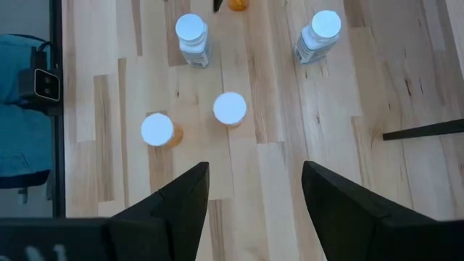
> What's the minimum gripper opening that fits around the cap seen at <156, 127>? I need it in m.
I'd say 0.045 meters.
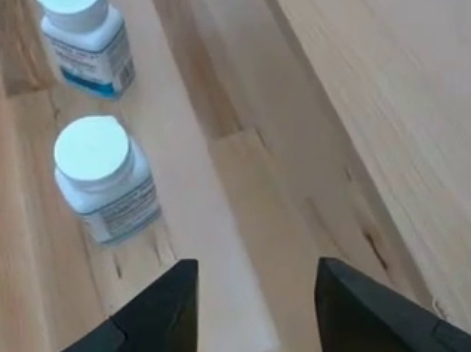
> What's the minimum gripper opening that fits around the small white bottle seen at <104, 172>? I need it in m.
I'd say 0.048 meters.
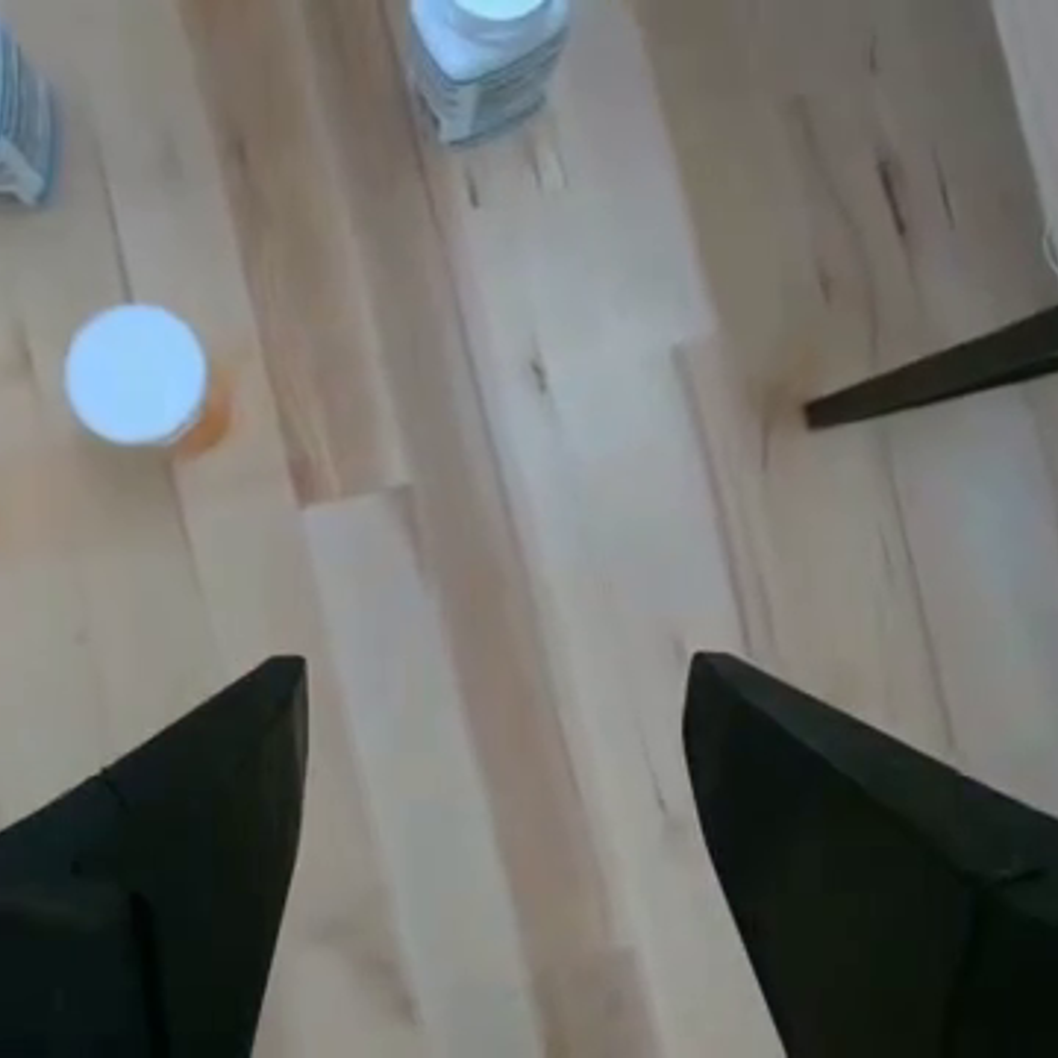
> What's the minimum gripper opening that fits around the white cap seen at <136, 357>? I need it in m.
I'd say 0.045 meters.
